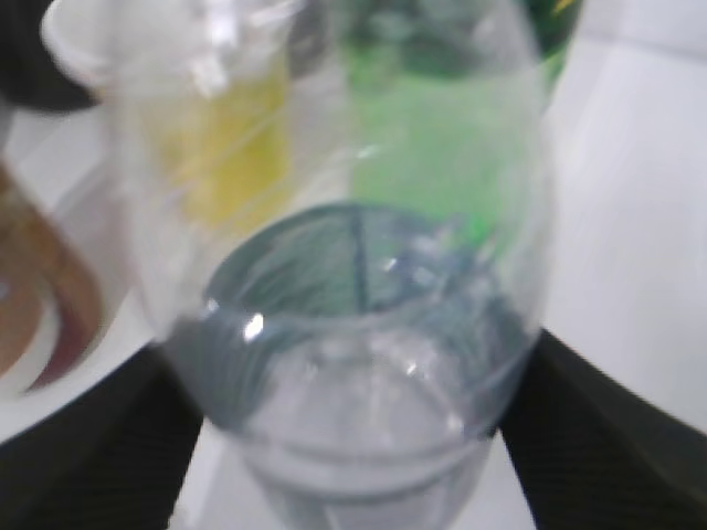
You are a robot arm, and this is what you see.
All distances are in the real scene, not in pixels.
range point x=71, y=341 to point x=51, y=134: 13.8 cm.
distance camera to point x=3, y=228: 13.3 cm.
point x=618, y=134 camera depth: 21.1 cm.
